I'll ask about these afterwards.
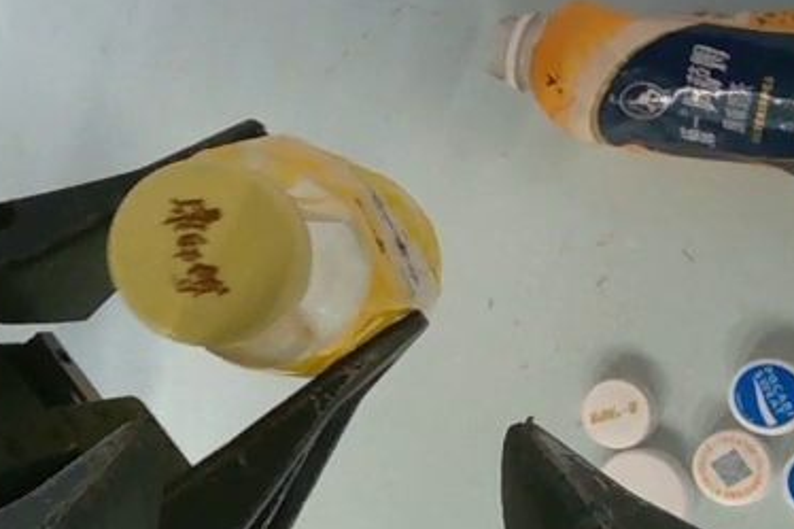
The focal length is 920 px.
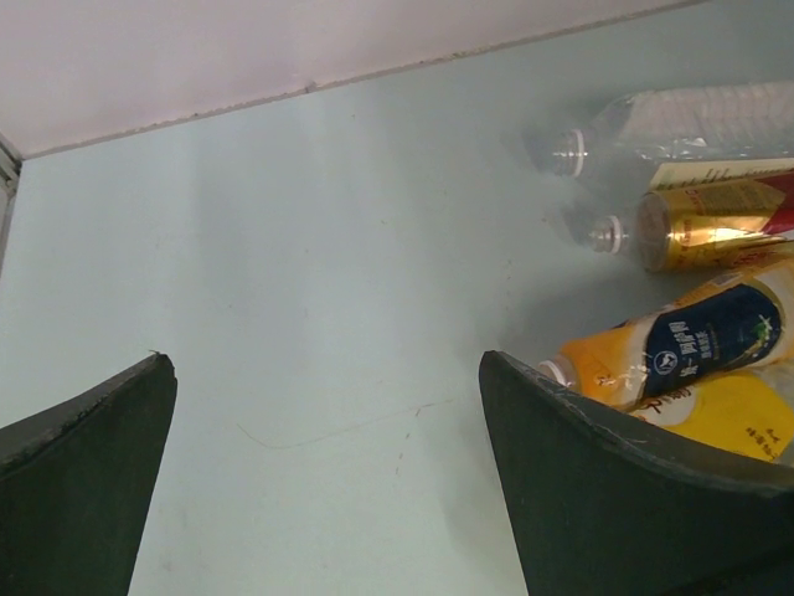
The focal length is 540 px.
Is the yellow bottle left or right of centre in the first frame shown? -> left
